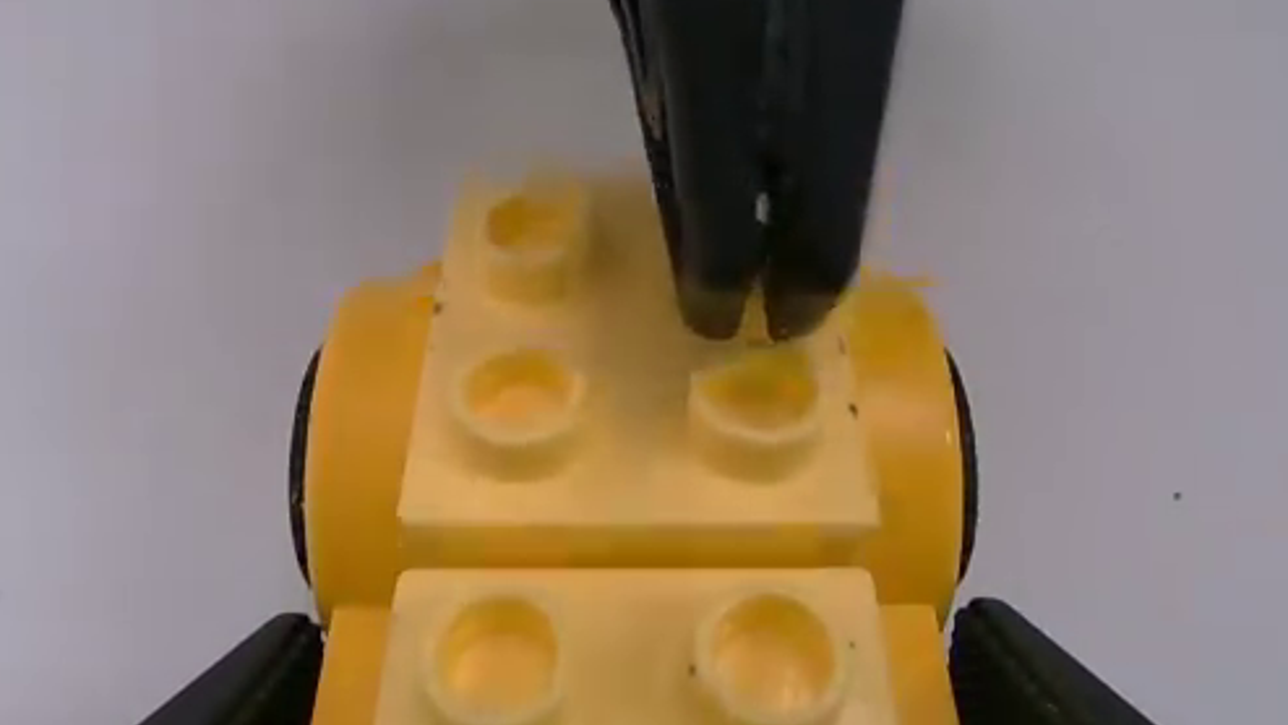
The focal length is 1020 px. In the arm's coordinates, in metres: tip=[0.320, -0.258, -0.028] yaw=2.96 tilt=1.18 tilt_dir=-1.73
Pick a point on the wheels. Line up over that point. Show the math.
Wheels: pixel (968, 457)
Spot straight below the gripper: (637, 666)
Error right in the picture ≈ 0.030 m
Error up in the picture ≈ 0.011 m
Picture right, in the arm's axes = (cos(yaw), sin(yaw)) = (cos(2.96), sin(2.96)) = (-0.984, 0.181)
Picture up, in the arm's axes = (-sin(yaw), cos(yaw)) = (-0.181, -0.984)
Move = error right * picture right + error up * picture up = 0.030 * (-0.984, 0.181) + 0.011 * (-0.181, -0.984) = (-0.032, -0.005) m
Target = tip + move = (0.320, -0.258) + (-0.032, -0.005) = (0.288, -0.263) m
Length of the move = sqrt((-0.032)^2 + (-0.005)^2) = 0.032 m
Lined up before moving (within 0.02 m)? 0.032 >= 0.02, so no
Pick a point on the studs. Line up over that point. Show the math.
Studs: pixel (517, 405)
Spot straight below the gripper: (637, 666)
Error right in the picture ≈ -0.007 m
Error up in the picture ≈ 0.007 m
Picture right, in the arm's axes = (cos(yaw), sin(yaw)) = (cos(2.96), sin(2.96)) = (-0.984, 0.181)
Picture up, in the arm's axes = (-sin(yaw), cos(yaw)) = (-0.181, -0.984)
Move = error right * picture right + error up * picture up = -0.007 * (-0.984, 0.181) + 0.007 * (-0.181, -0.984) = (0.006, -0.008) m
Target = tip + move = (0.320, -0.258) + (0.006, -0.008) = (0.326, -0.266) m
Length of the move = sqrt(0.006^2 + (-0.008)^2) = 0.010 m
Lined up before moving (within 0.02 m)? 0.010 < 0.02, so yes
